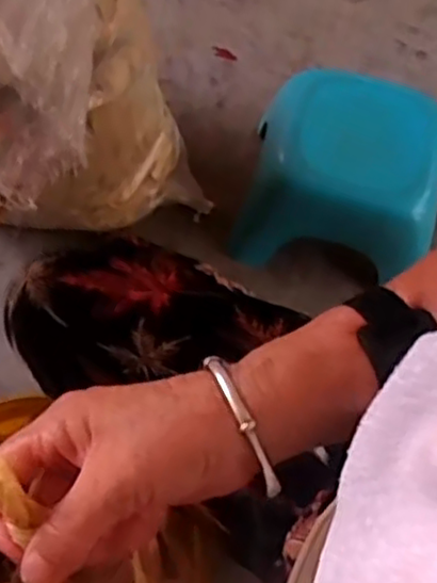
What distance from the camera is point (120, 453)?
0.308 m

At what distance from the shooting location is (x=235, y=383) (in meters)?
0.324

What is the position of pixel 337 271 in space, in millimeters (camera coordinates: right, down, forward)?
(144, -26, 880)

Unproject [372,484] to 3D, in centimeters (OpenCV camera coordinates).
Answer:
(6.0, 7.5, 29.3)

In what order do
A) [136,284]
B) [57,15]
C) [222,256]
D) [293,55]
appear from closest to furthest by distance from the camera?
1. [57,15]
2. [136,284]
3. [222,256]
4. [293,55]

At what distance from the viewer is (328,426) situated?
33.9cm

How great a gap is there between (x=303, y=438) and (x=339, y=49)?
867 mm

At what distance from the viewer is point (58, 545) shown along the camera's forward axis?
30.2cm

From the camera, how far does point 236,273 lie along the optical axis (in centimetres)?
93.5

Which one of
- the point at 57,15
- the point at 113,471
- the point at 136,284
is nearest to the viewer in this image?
the point at 113,471

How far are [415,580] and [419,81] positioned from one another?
3.102 ft

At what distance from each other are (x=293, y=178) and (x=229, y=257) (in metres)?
0.167

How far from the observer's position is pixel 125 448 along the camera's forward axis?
1.014ft

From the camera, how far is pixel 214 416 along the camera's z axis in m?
0.315

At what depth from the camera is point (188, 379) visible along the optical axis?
0.328 metres

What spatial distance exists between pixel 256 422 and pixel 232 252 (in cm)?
61.9

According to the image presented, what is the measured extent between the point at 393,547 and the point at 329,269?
0.630 m

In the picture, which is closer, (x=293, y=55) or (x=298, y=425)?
(x=298, y=425)

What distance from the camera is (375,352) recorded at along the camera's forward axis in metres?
0.329

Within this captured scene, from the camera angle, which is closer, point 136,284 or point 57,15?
point 57,15

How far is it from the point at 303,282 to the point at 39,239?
33.0 centimetres

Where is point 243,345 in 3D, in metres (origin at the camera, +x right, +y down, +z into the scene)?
(0.016, 0.035, 0.481)

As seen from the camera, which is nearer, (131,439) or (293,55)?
(131,439)
